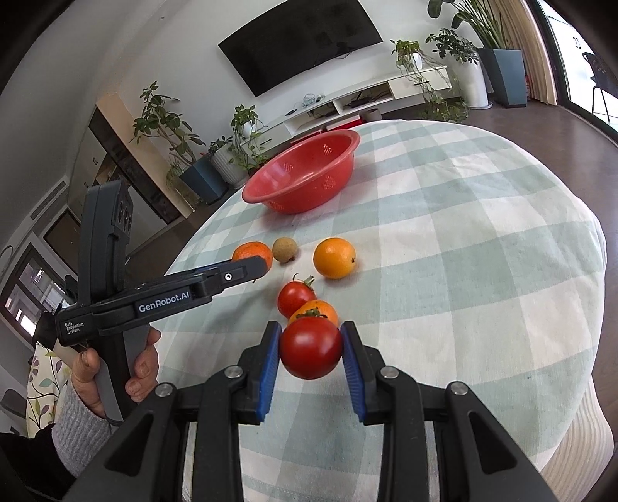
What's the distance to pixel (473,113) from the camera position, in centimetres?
Approx. 126 centimetres.
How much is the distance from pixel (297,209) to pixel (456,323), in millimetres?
Approx. 244 millimetres.
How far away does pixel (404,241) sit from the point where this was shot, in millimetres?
Approx. 200 millimetres.
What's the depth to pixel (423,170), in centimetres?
Approx. 26 centimetres.
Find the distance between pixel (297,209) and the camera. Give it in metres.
Approx. 0.31 metres.
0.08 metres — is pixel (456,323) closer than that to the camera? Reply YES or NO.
NO.
